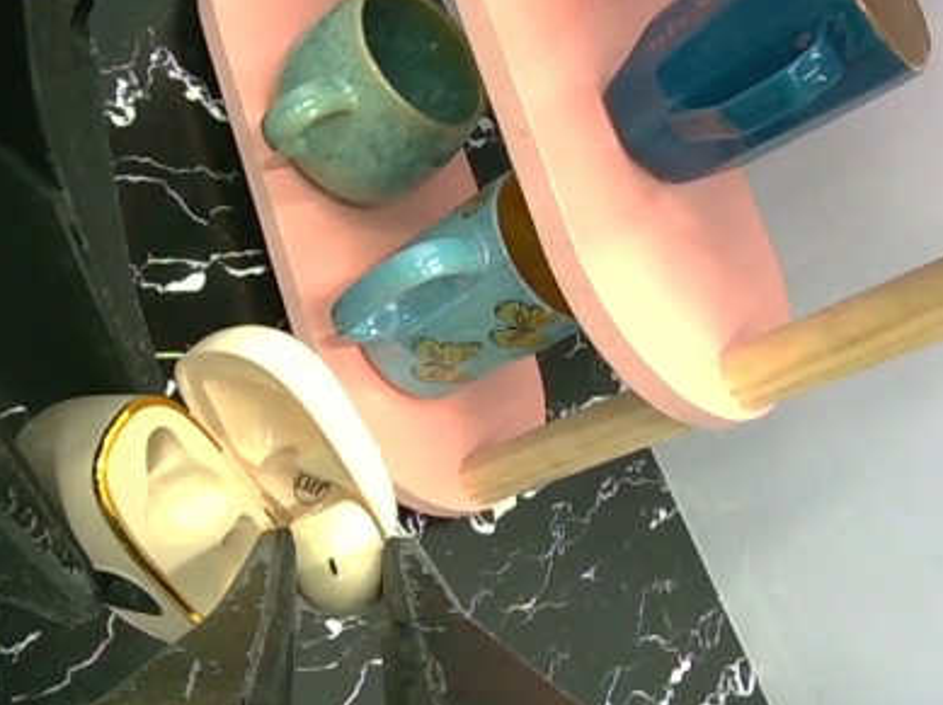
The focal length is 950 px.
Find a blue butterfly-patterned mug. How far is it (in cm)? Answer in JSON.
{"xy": [464, 299], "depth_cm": 45.5}
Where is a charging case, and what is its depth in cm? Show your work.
Pixel: (166, 490)
Edges: (90, 558), (369, 433)
Size in the image = √((369 − 90)² + (558 − 433)²) = 306 px
Physical size ≈ 4.6 cm
Depth = focal length × physical size / size in the image = 950 × 4.6 / 306 = 14.3 cm
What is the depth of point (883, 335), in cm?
36.8
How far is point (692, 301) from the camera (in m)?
0.425
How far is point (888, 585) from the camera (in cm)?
62.4
